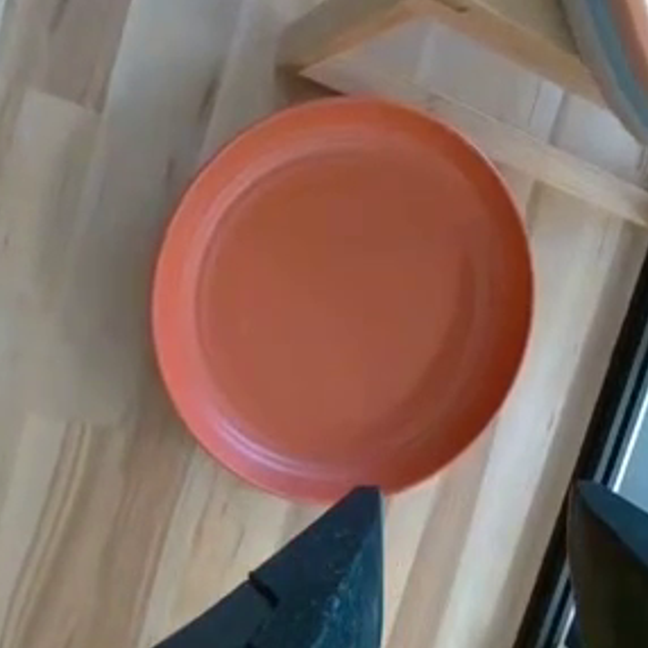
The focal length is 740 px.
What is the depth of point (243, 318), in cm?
35.3
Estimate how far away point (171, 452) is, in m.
0.36
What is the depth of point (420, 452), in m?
0.40
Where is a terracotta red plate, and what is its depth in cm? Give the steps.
Position in the image: (345, 284)
Endpoints: (152, 322), (532, 272)
Apparent size = √((532 - 152)² + (322 - 272)²) = 383 px
Real size ≈ 19.6 cm
Distance = focal length · real size / apparent size = 740 · 19.6 / 383 = 37.9 cm
